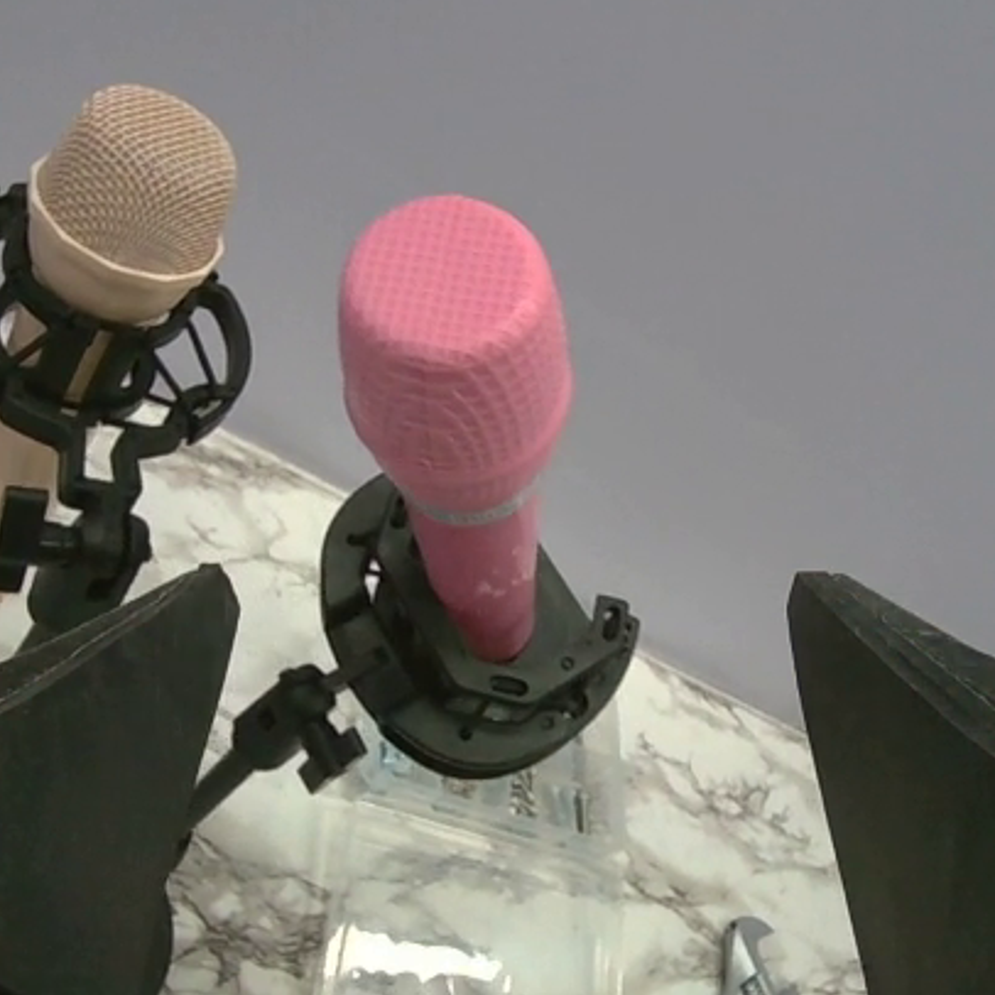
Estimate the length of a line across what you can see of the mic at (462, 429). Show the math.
Real span ≈ 3.9 cm
Endpoints: (362, 442), (564, 417)
Apparent span = √((564 − 362)² + (442 − 417)²) = 204 px
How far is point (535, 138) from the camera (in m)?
0.539
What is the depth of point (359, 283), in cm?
16.5
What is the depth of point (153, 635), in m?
0.119
